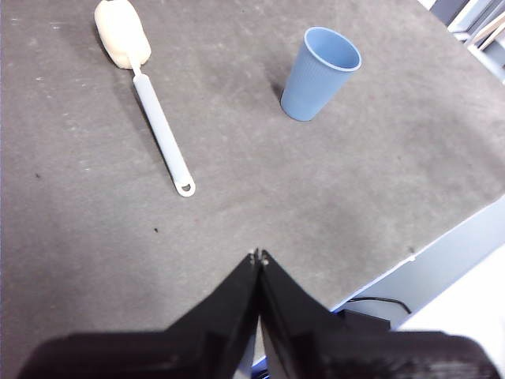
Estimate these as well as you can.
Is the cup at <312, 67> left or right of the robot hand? Right
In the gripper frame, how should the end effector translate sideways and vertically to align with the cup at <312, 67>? Right: 0.069 meters; up: 0.058 meters
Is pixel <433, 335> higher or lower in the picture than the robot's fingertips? Lower
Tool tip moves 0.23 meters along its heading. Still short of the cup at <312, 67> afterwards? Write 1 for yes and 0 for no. 1
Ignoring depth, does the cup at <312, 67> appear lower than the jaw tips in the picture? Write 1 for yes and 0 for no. 0
